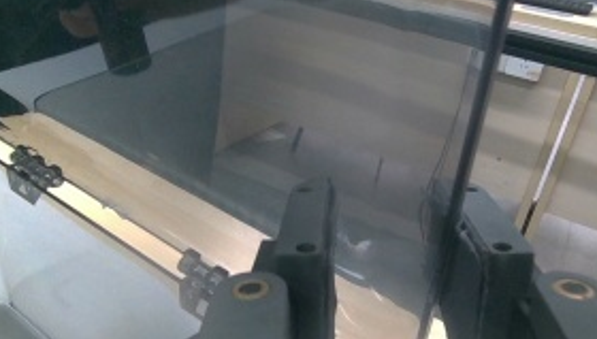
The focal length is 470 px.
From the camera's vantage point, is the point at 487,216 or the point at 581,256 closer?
the point at 487,216

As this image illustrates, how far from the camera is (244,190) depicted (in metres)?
0.125

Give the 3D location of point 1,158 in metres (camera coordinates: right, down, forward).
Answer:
(-0.122, -0.004, 0.204)

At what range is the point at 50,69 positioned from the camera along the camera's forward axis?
0.180 m

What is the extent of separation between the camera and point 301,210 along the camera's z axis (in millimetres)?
86

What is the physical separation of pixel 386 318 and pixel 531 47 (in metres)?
0.810

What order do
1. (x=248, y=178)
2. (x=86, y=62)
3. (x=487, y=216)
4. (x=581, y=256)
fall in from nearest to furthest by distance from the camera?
(x=487, y=216) → (x=248, y=178) → (x=86, y=62) → (x=581, y=256)

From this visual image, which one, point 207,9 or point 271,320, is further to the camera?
point 207,9

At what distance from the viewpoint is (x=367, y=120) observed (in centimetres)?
9.0

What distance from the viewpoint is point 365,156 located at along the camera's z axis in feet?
0.304

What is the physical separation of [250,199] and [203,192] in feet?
0.075

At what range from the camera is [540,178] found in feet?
3.883

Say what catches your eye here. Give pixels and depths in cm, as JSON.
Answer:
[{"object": "lid", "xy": [318, 92], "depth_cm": 9.6}]

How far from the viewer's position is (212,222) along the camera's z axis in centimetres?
14.1

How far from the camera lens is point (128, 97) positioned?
0.159 meters

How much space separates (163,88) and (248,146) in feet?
0.132

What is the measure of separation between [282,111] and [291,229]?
34 millimetres

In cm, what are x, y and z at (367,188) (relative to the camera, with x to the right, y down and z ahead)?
(1.4, 0.4, 9.4)
